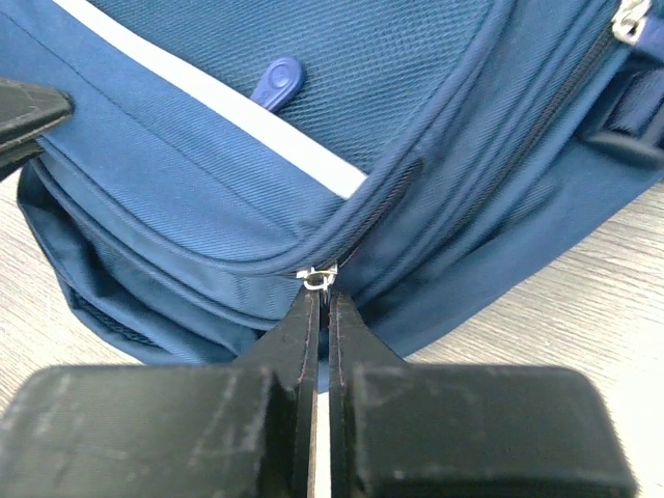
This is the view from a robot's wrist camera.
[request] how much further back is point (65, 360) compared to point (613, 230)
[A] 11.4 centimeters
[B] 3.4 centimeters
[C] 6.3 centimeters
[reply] [A] 11.4 centimeters
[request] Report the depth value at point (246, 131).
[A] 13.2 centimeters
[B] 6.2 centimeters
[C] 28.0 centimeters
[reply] [A] 13.2 centimeters
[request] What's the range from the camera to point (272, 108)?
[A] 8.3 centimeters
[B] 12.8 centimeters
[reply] [B] 12.8 centimeters
